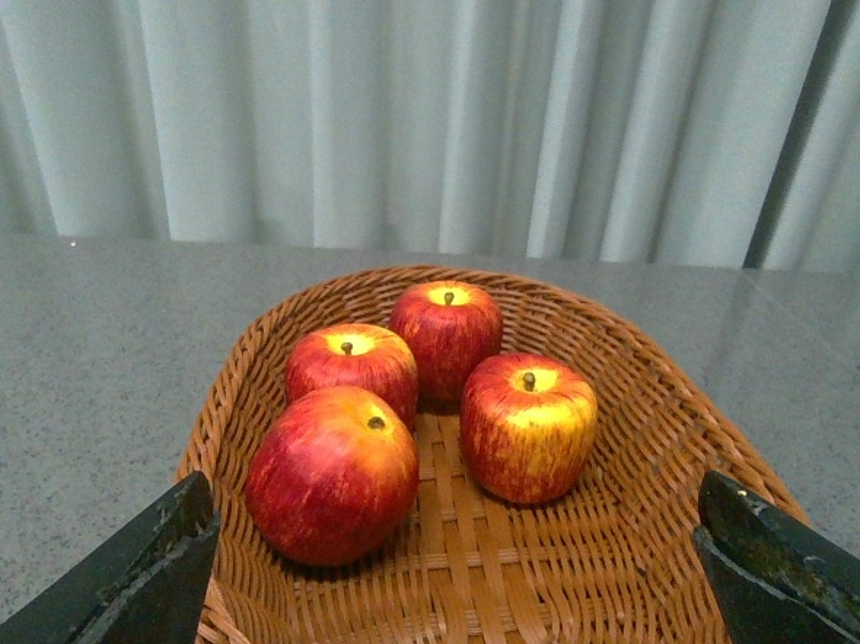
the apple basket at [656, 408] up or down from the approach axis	down
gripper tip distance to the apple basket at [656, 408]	9.5 inches
